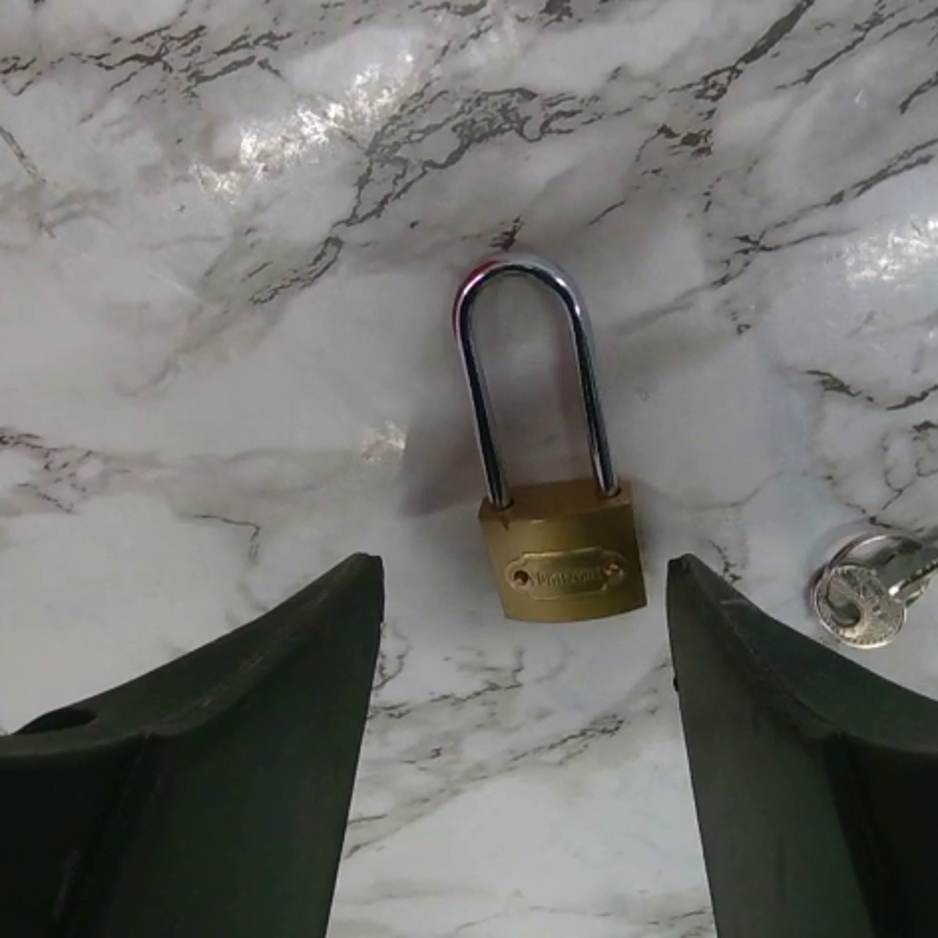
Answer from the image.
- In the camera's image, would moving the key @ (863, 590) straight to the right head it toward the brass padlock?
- no
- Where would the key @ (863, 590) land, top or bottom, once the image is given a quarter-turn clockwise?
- bottom
